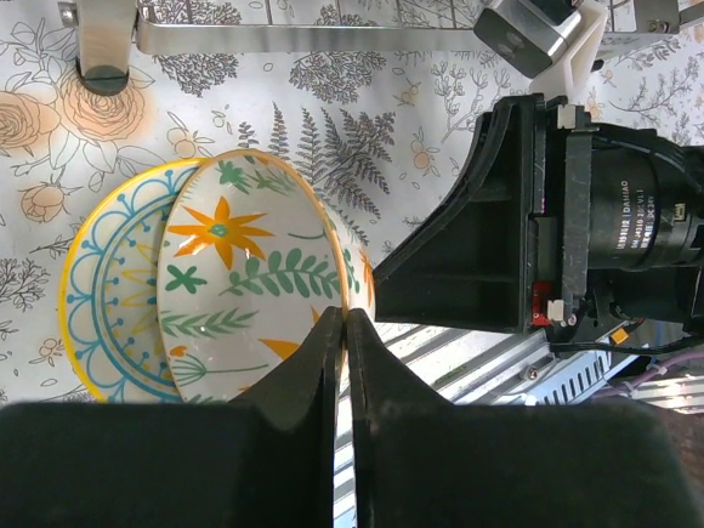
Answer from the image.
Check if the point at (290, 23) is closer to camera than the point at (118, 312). Nope.
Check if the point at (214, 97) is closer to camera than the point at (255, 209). Nope.
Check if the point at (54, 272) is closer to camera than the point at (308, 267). Nope.
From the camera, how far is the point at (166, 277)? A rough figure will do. 20 centimetres.
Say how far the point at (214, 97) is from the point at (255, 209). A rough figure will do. 11 centimetres.
